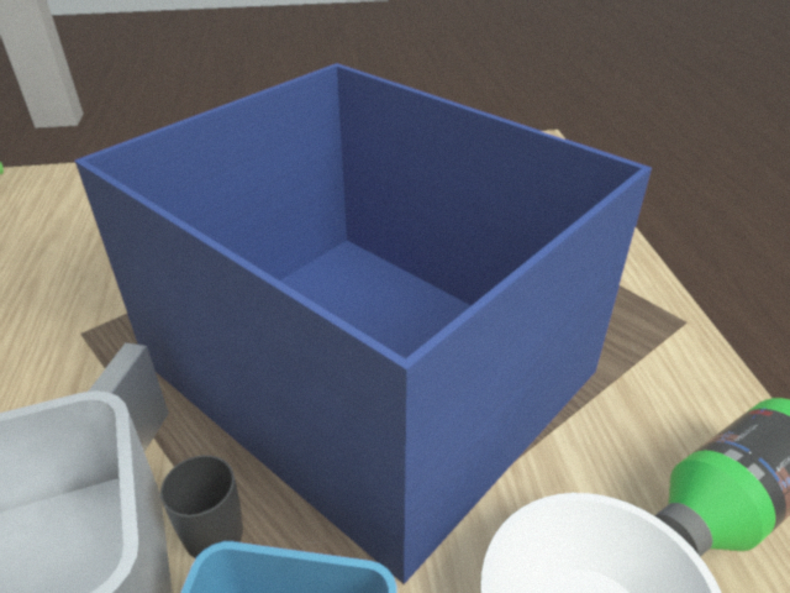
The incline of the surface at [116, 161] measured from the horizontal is 90 deg.
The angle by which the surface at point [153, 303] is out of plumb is 0 deg.
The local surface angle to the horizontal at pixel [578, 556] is 51 deg.
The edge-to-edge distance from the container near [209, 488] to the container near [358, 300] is 1.3 inches.
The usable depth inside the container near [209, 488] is 1.9 inches.
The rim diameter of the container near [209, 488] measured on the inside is 1.5 inches.
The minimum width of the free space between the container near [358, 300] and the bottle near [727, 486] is 3.3 inches.
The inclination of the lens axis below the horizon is 39 deg.
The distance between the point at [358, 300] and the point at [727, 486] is 12.3 inches.
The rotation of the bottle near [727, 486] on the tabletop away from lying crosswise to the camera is 35 deg.
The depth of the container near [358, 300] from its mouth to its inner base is 6.7 inches.
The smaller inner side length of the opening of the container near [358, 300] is 8.6 inches.
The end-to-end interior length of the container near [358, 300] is 10.3 inches.
